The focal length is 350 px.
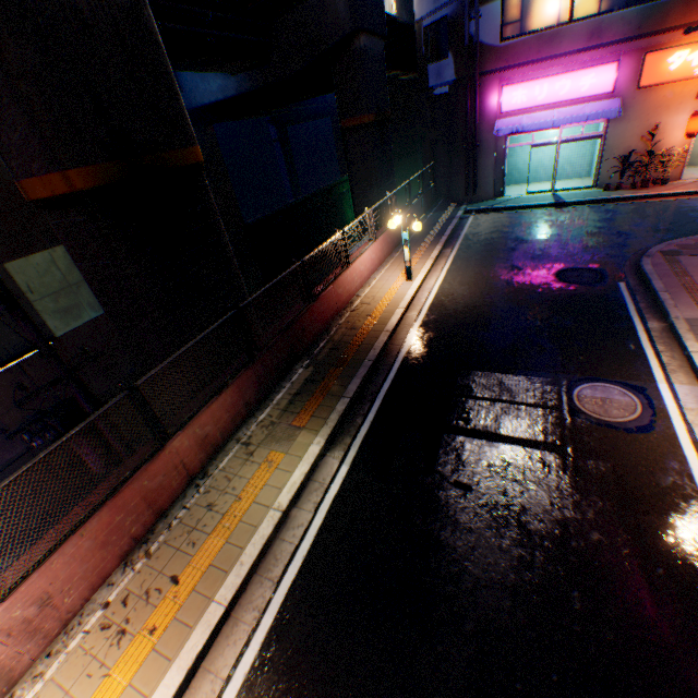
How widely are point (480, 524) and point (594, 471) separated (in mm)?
2042

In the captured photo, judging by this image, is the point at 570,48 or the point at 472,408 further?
the point at 570,48

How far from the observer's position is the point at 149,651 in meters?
4.28

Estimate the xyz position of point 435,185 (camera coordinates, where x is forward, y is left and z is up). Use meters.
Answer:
(21.31, -5.29, 9.96)

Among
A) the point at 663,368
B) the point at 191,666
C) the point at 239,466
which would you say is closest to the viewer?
the point at 191,666

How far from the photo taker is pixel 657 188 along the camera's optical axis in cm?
1602

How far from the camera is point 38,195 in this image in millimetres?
6016

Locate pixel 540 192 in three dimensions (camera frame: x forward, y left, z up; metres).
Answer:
(18.77, -10.29, 8.42)

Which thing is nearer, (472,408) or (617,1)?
(472,408)

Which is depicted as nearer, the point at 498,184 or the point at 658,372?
the point at 658,372

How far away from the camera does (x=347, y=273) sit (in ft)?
37.0

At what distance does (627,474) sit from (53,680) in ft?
26.6

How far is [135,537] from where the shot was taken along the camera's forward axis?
214 inches

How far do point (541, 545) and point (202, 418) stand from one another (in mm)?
5728

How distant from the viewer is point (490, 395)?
23.6 ft

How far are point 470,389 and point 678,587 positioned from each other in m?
4.06

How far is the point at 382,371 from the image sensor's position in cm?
849

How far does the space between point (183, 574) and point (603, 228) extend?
55.9 feet

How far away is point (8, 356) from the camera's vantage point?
12461mm

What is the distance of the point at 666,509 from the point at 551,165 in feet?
70.3

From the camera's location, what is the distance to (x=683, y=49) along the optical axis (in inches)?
549

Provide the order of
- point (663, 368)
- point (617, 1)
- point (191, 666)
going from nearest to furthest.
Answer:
point (191, 666), point (663, 368), point (617, 1)

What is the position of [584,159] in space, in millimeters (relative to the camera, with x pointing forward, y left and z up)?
(19531, -13153, 10590)
